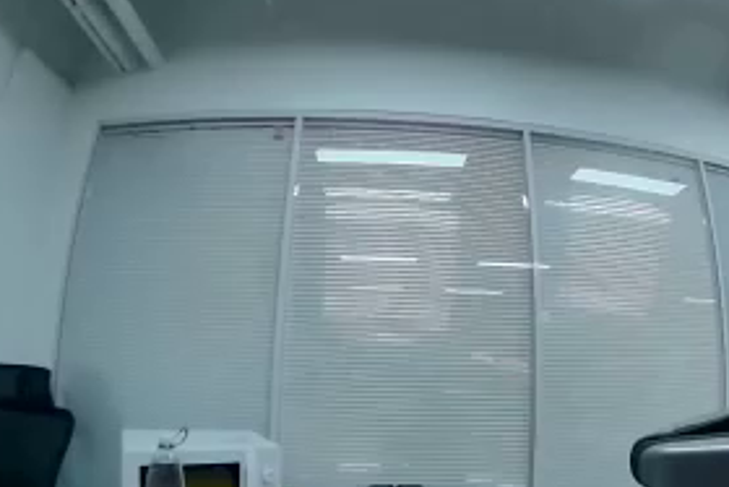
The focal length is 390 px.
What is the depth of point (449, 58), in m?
1.836
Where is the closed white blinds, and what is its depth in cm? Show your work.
Position in the image: (404, 308)
Edge pixels: (282, 301), (532, 316)
Apparent size = √((532 − 282)² + (316 − 301)²) = 250 px
Physical size ≈ 107.4 cm
Depth = focal length × physical size / apparent size = 390 × 107.4 / 250 = 167.5 cm
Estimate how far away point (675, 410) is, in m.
1.600
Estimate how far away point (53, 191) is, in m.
1.607
